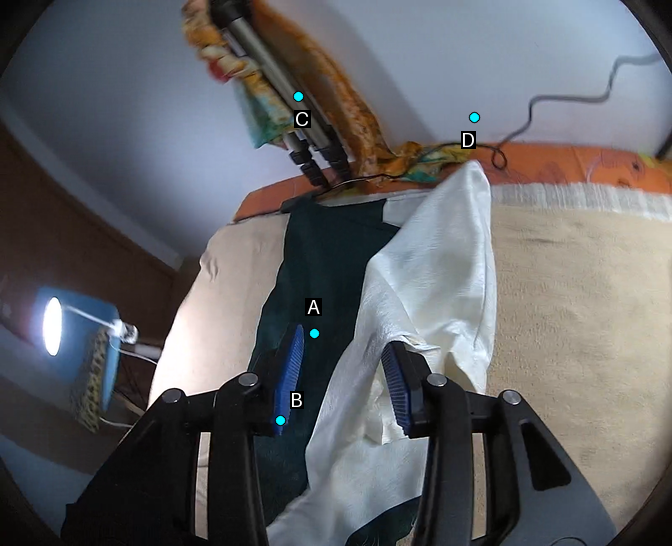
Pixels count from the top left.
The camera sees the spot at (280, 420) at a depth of 6 centimeters.
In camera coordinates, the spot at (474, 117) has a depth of 23 centimeters.
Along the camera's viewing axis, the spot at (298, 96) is 24 centimeters out.
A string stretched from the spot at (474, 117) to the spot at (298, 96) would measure 21 centimeters.
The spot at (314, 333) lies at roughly 23 centimeters from the camera.
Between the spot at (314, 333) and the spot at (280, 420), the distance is 16 centimeters.
